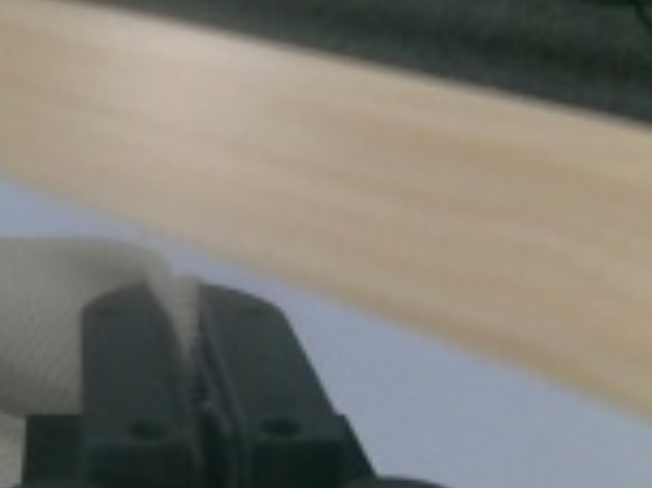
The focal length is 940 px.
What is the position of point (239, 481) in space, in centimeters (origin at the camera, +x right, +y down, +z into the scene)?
(-0.7, 2.0, 7.8)

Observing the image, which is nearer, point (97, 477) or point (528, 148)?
point (97, 477)

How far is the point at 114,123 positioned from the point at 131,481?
0.246 m

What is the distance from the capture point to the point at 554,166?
28.2 cm

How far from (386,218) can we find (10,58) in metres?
0.157

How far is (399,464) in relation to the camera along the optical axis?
197 millimetres

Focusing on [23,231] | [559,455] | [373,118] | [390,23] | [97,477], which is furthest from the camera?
[390,23]

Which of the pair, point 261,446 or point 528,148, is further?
point 528,148

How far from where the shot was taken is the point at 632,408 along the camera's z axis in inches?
9.19

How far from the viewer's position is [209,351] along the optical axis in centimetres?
9.6

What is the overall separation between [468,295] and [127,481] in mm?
188

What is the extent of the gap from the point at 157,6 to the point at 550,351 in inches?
53.01

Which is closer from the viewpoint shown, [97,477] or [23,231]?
[97,477]

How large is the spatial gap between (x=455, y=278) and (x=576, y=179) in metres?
0.046

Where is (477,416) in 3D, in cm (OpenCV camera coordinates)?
(3.0, 3.6, 20.4)

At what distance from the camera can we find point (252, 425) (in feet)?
0.260

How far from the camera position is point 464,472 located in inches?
7.71

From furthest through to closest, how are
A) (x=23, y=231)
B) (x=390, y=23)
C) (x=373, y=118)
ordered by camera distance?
(x=390, y=23) → (x=373, y=118) → (x=23, y=231)

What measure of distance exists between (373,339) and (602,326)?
62 mm

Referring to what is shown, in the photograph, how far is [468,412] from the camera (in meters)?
0.205

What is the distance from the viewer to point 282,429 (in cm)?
8.1

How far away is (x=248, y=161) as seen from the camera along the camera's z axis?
29.1cm

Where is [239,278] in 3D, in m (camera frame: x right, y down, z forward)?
(-0.022, 0.009, 0.235)
